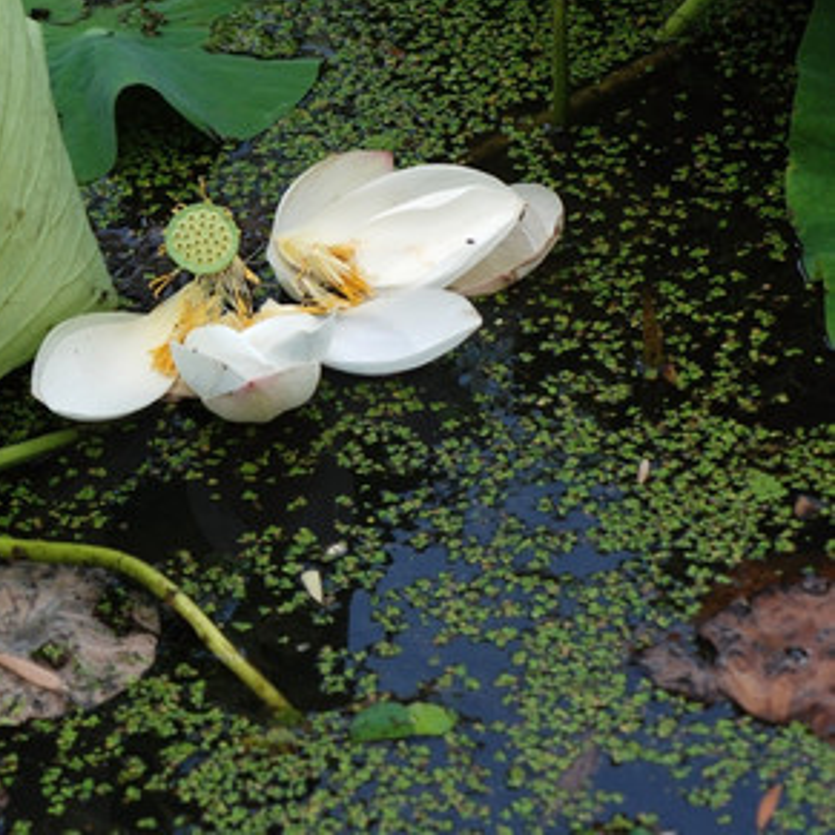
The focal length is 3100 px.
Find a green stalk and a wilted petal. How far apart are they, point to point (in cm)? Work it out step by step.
Green stalk: pixel (76, 555), depth: about 137.2 cm
Wilted petal: pixel (414, 225), depth: about 145.1 cm
Gap across the image: about 21.7 cm
Depth gap = 145.1 - 137.2 = 7.9 cm
Straight-line distance = sqrt(gap across the image^2 + depth gap^2) = sqrt(21.7^2 + 7.9^2) = 23.1 cm
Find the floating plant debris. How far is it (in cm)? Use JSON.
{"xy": [21, 644], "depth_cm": 135.9}
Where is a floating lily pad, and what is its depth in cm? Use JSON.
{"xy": [107, 30], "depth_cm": 169.3}
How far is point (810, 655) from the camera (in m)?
1.304
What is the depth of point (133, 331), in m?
1.447
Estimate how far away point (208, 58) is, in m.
1.680
